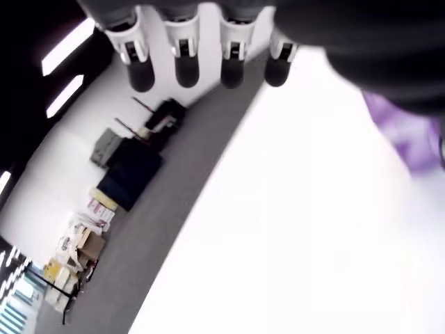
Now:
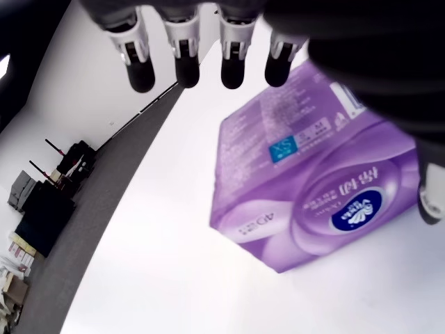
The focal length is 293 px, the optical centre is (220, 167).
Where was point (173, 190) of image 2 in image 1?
[292, 129]
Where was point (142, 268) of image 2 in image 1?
[263, 196]
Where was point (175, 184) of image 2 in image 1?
[293, 124]
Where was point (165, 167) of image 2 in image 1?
[280, 110]
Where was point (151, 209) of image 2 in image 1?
[270, 146]
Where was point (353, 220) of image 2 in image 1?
out of view
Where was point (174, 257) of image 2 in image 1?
[298, 183]
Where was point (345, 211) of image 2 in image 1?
out of view
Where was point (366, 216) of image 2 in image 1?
out of view
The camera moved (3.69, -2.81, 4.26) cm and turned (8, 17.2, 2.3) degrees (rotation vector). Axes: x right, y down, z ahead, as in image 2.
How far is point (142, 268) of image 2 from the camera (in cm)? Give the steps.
In image 1: (263, 196)
Lens distortion: too large to triangulate
Estimated depth: about 30.4 cm
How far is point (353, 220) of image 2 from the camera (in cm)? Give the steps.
In image 1: out of view, so can't triangulate
Estimated depth: about 13.8 cm
